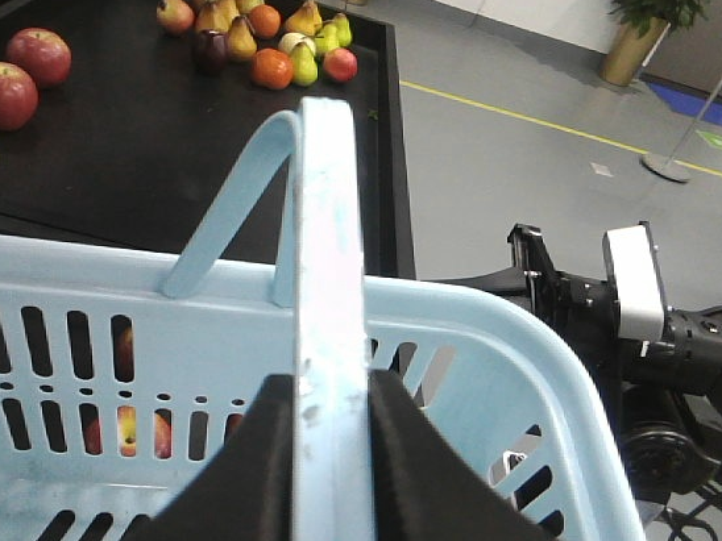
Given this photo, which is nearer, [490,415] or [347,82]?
[490,415]

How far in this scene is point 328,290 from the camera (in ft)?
0.420

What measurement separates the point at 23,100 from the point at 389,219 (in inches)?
21.13

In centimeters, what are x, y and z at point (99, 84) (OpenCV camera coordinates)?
(-45.0, -31.9, 109.1)

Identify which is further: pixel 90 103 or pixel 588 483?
pixel 90 103

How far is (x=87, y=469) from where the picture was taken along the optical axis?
324 mm

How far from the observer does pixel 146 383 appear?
28.4cm

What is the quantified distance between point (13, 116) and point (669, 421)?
0.863 metres

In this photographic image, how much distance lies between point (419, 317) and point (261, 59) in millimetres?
1100

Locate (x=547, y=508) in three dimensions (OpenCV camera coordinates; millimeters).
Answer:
(65, 84, 237)

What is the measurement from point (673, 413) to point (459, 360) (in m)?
0.295

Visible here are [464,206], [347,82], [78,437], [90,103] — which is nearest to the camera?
[78,437]

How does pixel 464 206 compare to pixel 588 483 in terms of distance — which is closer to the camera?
pixel 588 483

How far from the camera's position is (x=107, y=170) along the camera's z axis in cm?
90.3

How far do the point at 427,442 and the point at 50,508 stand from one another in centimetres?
29.5

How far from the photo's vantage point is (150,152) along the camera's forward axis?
0.973 metres

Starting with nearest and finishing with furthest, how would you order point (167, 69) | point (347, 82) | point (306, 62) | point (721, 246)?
point (167, 69) < point (306, 62) < point (347, 82) < point (721, 246)

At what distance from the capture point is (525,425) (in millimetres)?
258

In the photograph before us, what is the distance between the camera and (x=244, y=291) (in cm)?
25.7

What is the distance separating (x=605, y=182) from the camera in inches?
136.79

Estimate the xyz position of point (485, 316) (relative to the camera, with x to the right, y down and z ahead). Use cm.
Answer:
(5.0, 1.9, 26.7)

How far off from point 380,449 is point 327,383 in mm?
20

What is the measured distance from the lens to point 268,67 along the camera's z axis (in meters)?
1.255
